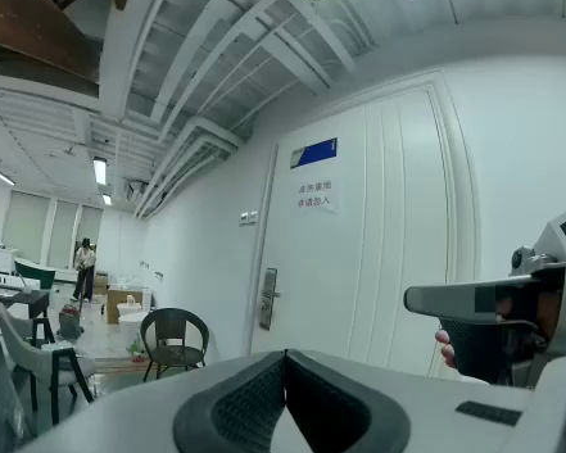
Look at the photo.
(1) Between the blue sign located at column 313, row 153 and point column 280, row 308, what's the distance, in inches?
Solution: 34.3
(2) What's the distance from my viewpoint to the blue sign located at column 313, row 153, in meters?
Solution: 1.075
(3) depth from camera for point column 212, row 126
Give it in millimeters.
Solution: 1584
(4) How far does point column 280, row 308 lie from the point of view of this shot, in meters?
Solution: 0.949
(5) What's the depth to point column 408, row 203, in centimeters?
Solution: 69.4
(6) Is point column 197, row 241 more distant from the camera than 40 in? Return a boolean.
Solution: True
